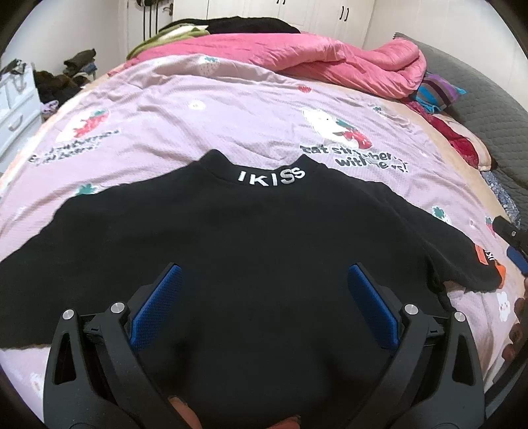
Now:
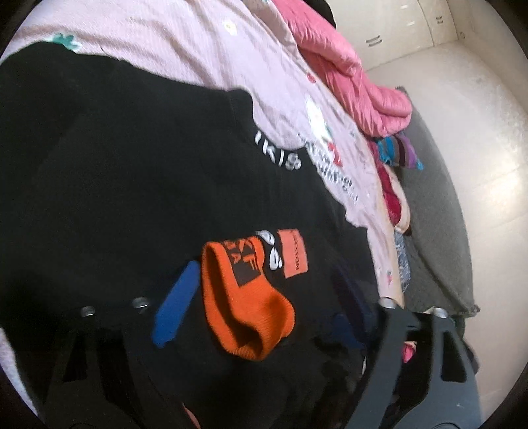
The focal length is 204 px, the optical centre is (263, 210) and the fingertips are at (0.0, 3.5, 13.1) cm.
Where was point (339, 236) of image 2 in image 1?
[385, 214]
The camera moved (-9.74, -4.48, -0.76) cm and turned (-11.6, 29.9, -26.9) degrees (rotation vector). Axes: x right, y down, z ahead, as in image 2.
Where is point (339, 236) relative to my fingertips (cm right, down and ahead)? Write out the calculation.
Same point in image 1: (385, 214)
Lens distortion: large, but it mostly cancels out here
With the camera's turn undone = (385, 214) rotated by (11.6, -29.9, 26.9) degrees = (266, 200)
Parallax in x = 266 - 339 = -73 px
Pixels from centre = 266 - 263 = 3 px
Depth = (focal length * move right - pixels from centre * move ahead) / parallax = (204 * (-9.74) - 3 * (-0.76)) / (-73) = (-1986.96 - (-2.28)) / (-73) = -1984.68 / (-73) = 27.2 cm
Right of the camera: about 10.7 cm
Down from the camera: about 3.7 cm
From the fingertips = (right, down, depth) - fingertips = (10.7, 3.7, 27.2) - (0.0, 3.5, 13.1) = (10.7, 0.2, 14.1) cm
If I closed now, would that point be between the fingertips? no
